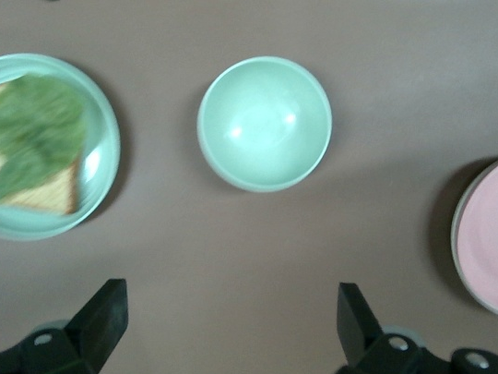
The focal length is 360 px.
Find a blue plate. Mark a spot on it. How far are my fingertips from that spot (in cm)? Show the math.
Where the fingertips would meet: pixel (233, 301), depth ≈ 16.4 cm
Blue plate: pixel (9, 223), depth ≈ 39.9 cm
Ahead = object depth − fingertip depth = 39.9 − 16.4 = 23.5 cm
Right of the fingertips ≈ -26.7 cm
Down from the fingertips ≈ 0.1 cm
Distance = √(ahead² + right² + down²) = √(23.5² + (-26.7)² + 0.1²) = 35.6 cm
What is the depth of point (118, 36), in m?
0.41
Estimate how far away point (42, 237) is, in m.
0.40
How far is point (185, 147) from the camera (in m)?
0.42
